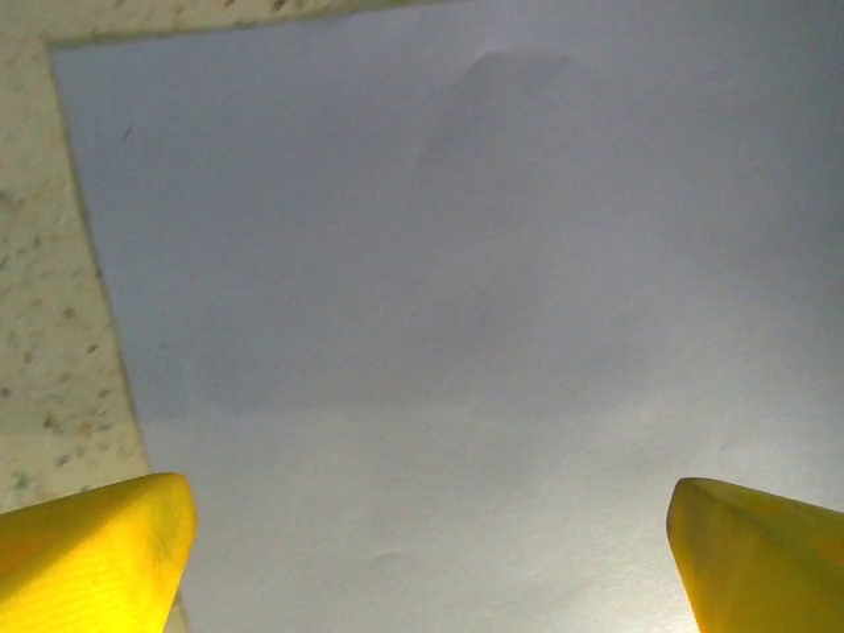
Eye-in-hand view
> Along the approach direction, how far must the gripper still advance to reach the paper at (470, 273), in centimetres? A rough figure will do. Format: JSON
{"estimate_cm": 4}
